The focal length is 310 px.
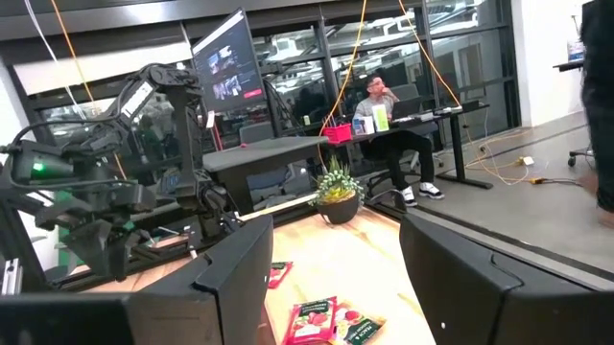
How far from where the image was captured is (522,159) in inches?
137.46

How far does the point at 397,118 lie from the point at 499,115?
117.15 inches

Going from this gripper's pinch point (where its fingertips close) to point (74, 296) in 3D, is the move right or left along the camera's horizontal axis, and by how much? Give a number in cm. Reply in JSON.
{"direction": "left", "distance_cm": 3.7}

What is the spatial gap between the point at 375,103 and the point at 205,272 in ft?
9.140

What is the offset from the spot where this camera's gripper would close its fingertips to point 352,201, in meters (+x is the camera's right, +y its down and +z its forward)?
(0.079, 0.046, 0.590)

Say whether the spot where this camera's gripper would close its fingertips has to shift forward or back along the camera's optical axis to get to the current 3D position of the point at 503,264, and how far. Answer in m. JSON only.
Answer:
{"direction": "back", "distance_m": 0.041}

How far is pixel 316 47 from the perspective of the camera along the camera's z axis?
393.6 centimetres

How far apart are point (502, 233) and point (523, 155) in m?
2.002

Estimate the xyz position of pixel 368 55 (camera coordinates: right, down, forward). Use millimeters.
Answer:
(749, -1576, 4136)

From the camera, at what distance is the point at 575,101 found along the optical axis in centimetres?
478.7

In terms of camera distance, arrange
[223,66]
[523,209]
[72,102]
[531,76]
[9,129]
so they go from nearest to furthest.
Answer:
[223,66], [523,209], [9,129], [72,102], [531,76]

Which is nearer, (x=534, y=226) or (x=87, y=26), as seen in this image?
(x=534, y=226)

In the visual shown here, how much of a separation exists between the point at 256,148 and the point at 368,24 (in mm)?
3413

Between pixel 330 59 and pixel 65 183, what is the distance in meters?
3.834

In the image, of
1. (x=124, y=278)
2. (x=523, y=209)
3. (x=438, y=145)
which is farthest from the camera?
(x=438, y=145)

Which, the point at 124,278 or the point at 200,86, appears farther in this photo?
the point at 200,86

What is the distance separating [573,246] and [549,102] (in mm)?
3845

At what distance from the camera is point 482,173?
3405 millimetres

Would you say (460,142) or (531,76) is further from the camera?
(531,76)

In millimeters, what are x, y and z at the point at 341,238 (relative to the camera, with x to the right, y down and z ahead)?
(58, 133, 636)

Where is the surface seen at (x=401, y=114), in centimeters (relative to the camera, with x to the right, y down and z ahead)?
(81.9, -54.1, 286.6)

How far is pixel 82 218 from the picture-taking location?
427 mm

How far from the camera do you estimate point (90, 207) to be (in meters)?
0.432

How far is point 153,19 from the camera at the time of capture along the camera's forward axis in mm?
3408

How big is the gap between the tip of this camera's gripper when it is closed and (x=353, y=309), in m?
0.339

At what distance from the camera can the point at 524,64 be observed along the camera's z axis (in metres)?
4.586

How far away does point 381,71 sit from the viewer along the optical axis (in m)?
4.209
